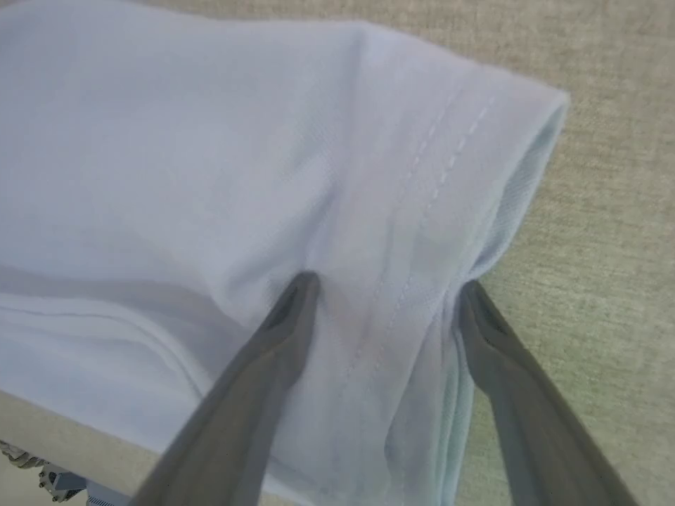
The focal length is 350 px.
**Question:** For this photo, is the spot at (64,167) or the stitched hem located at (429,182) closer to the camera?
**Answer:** stitched hem located at (429,182)

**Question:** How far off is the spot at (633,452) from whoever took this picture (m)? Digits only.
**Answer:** 0.085

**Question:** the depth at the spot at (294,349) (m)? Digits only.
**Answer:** 0.085

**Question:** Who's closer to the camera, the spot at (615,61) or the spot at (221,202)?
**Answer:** spot at (615,61)

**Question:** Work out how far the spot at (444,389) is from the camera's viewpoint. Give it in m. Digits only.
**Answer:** 0.095

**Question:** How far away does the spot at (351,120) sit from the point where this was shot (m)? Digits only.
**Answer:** 0.092

